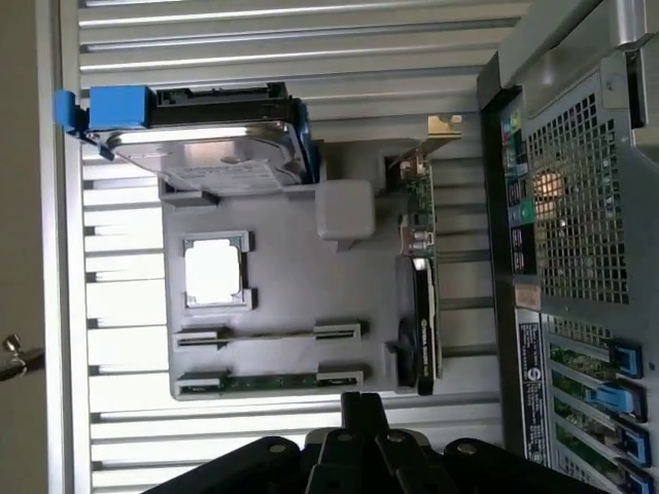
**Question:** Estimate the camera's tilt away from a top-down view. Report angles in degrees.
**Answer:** 4

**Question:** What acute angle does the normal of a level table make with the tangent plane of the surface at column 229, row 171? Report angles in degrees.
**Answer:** 1

